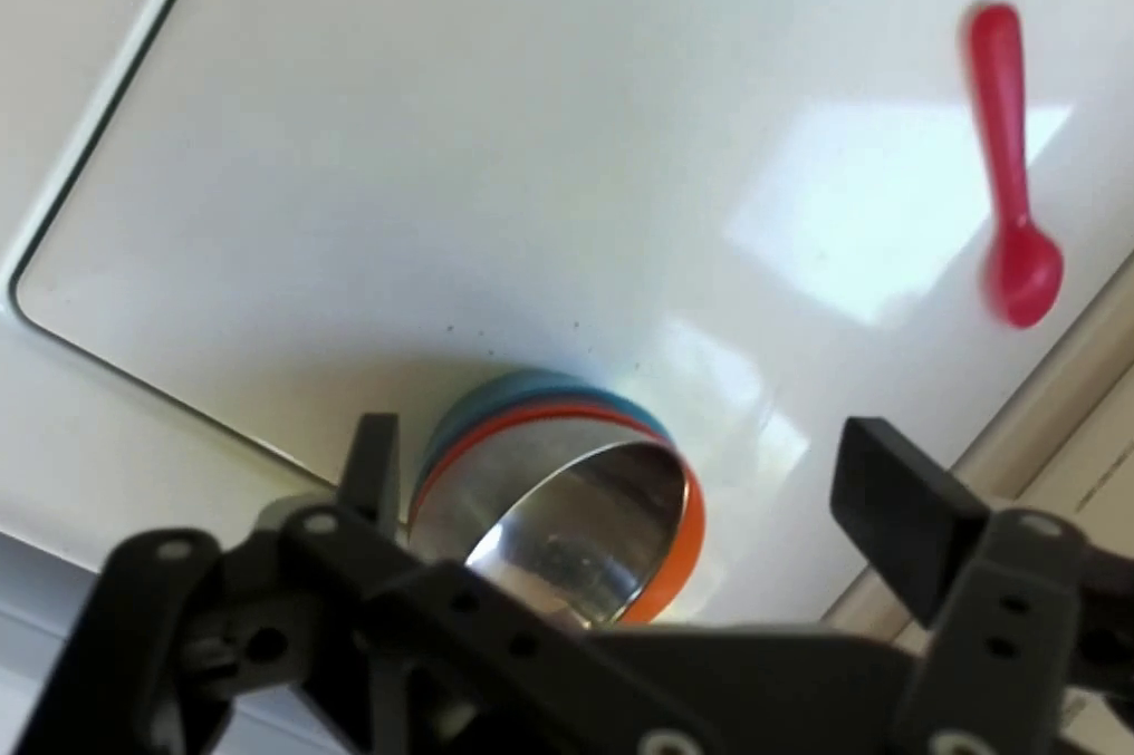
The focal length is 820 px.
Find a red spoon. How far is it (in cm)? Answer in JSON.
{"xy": [1006, 163], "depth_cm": 36.9}
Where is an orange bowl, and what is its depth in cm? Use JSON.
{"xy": [679, 560], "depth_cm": 36.0}
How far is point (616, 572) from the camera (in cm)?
35.3
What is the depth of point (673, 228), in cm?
35.4
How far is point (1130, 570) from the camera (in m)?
0.113
